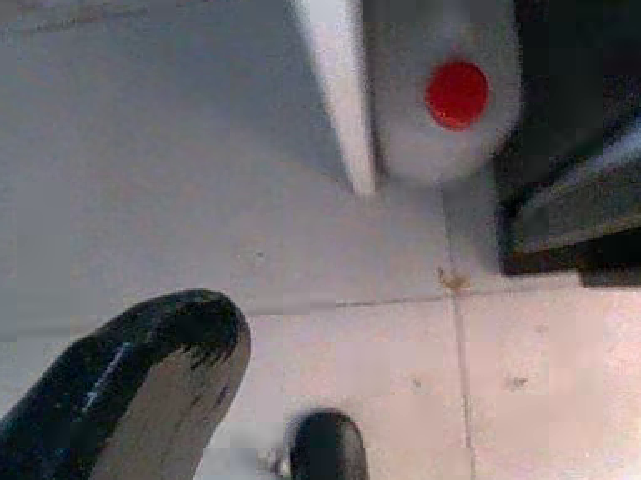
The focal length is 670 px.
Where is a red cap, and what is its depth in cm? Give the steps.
Pixel: (458, 87)
Endpoints: (433, 117), (480, 70)
Size in the image = √((480 − 433)² + (117 − 70)²) = 66 px
Actual size ≈ 4.5 cm
Depth = focal length × actual size ÷ size in the image = 670 × 4.5 ÷ 66 = 45.7 cm
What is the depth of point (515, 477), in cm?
65.6
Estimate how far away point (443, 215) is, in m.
0.671
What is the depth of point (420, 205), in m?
0.672
